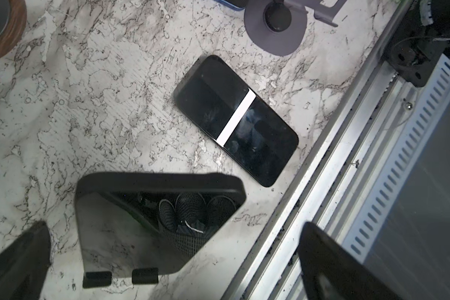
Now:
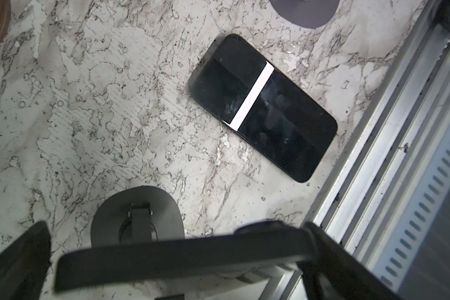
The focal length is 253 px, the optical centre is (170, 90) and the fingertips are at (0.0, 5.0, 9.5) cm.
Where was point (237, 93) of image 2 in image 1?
[214, 105]
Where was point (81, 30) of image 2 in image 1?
[85, 41]
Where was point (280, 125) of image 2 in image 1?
[249, 135]
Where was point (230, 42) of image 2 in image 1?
[211, 62]
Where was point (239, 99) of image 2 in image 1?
[216, 110]
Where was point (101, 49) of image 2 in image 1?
[101, 58]
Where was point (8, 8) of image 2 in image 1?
[24, 17]
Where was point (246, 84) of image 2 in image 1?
[223, 99]
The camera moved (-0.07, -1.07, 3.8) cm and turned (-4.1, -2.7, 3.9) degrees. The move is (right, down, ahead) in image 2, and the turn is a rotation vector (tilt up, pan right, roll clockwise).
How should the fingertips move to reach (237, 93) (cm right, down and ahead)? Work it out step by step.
In image 1: (214, 105)
Lens distortion: small
Without the rotation = (214, 105) rotated by (4.1, 2.7, -3.9) degrees = (227, 83)
Parallax in x = 227 - 237 = -10 px
Pixels from centre = 227 - 170 = 57 px
Depth = (focal length * move right - pixels from centre * move ahead) / parallax = (253 * (-0.07) - 57 * 3.8) / (-10) = (-17.71 - 216.6) / (-10) = -234.31 / (-10) = 23.4 cm
Right of the camera = (x - centre x) * depth / focal length = (237 - 170) * 23.4 / 253 = 6.2 cm
Down from the camera = (y - centre y) * depth / focal length = (93 - 90) * 23.4 / 253 = 0.3 cm
From the fingertips = (right, down, depth) - fingertips = (6.2, 0.3, 23.4) - (0.0, 5.0, 9.5) = (6.2, -4.7, 13.9) cm
Would the fingertips close on that exact spot? no
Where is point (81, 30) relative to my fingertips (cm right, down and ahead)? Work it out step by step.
In image 1: (85, 41)
Lens distortion: small
Without the rotation = (85, 41) rotated by (4.1, 2.7, -3.9) degrees = (93, 28)
Parallax in x = 93 - 81 = 12 px
Pixels from centre = 93 - 170 = -77 px
Depth = (focal length * move right - pixels from centre * move ahead) / parallax = (253 * (-0.07) - (-77) * 3.8) / 12 = (-17.71 - (-292.6)) / 12 = 274.89 / 12 = 22.9 cm
Right of the camera ~ -8.0 cm
Down from the camera ~ -5.1 cm
From the fingertips = (right, down, depth) - fingertips = (-8.0, -5.1, 22.9) - (0.0, 5.0, 9.5) = (-8.0, -10.1, 13.4) cm
Would the fingertips close on that exact spot? no
